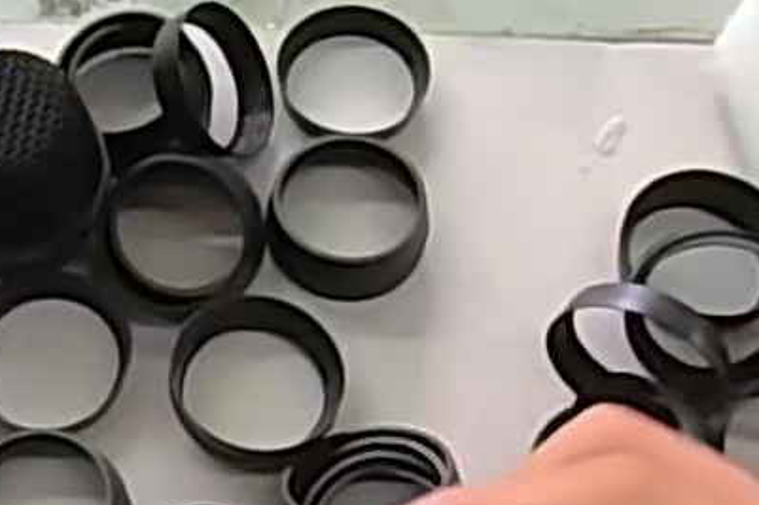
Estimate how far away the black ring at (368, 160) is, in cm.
37.5
